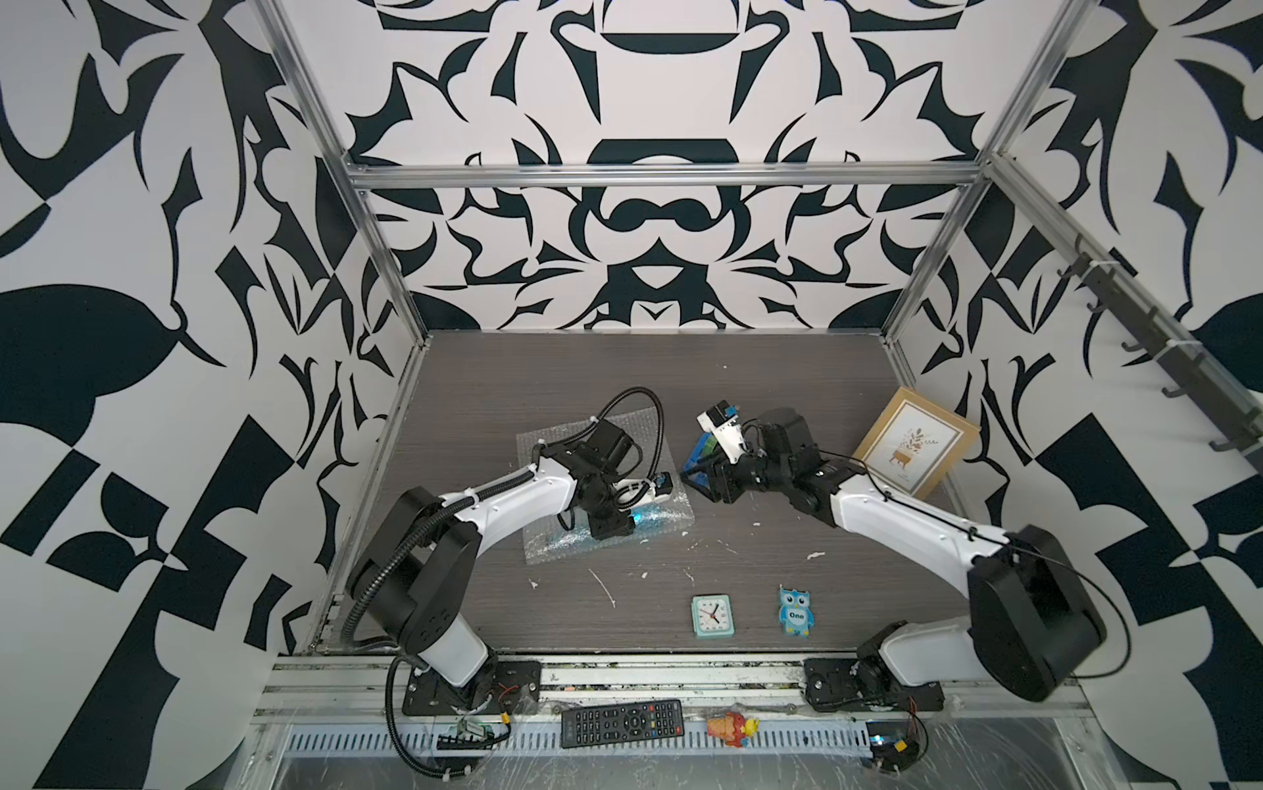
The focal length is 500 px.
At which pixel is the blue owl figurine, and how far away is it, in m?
(796, 613), 0.811 m
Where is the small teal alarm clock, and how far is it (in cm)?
(712, 611), 80.7 cm
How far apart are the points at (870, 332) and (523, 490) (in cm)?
103.9
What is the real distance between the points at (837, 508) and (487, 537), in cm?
40.7
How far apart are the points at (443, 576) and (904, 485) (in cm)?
84.3
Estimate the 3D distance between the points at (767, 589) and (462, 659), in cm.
50.4
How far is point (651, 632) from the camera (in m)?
0.806
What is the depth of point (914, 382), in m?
1.201
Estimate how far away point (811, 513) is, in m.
0.640
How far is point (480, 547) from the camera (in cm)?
45.8
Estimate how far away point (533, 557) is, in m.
0.830
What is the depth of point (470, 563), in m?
0.456
